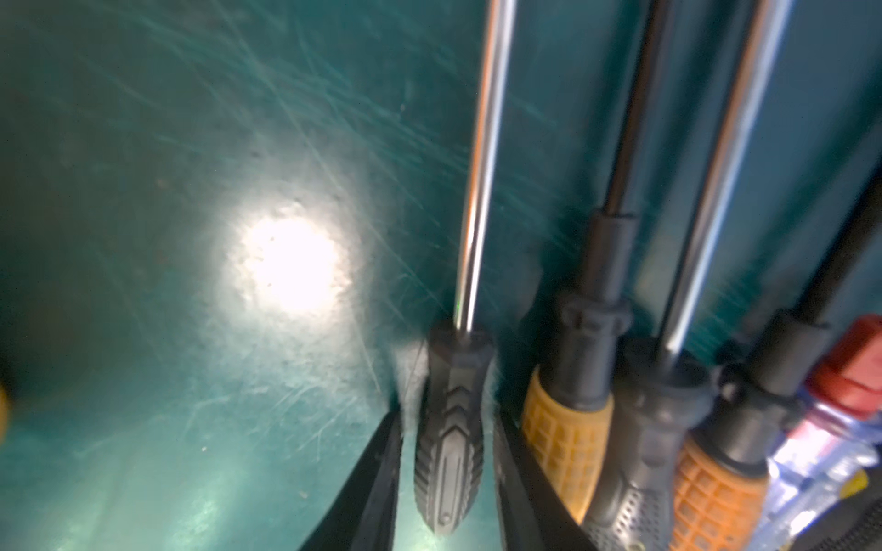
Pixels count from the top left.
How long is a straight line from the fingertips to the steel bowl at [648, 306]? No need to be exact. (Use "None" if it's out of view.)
None
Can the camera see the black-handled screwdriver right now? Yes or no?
Yes.
